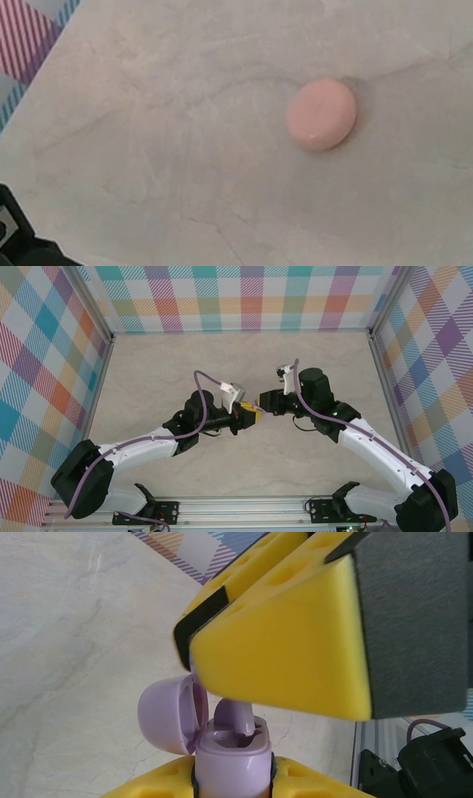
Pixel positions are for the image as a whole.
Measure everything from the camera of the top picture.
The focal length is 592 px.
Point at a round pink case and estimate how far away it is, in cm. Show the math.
Pixel: (322, 113)
Edge pixels: (322, 78), (322, 150)
Size in pixels = 150 - 78 = 72 px
Physical size ≈ 4.9 cm
Distance = focal length * physical size / size in pixels = 592 * 4.9 / 72 = 40.3 cm
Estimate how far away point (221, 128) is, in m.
0.459
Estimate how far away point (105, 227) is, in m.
0.493
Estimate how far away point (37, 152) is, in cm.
61.0
